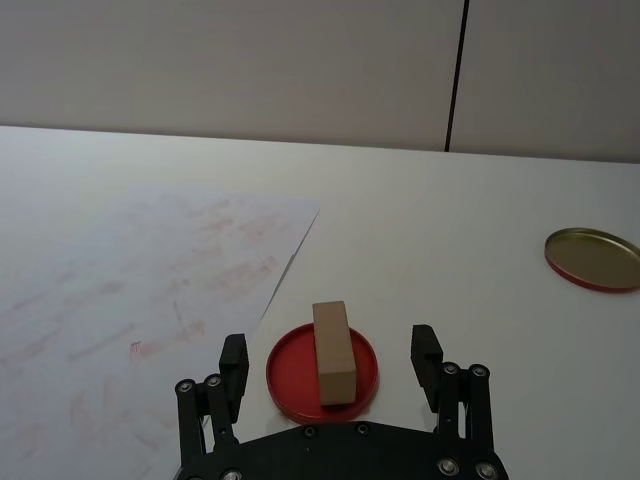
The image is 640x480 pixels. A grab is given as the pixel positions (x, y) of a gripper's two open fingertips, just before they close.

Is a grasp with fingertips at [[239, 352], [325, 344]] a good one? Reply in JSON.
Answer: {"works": false, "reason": "finger_hits_object"}

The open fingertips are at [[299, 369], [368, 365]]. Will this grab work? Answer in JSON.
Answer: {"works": true}

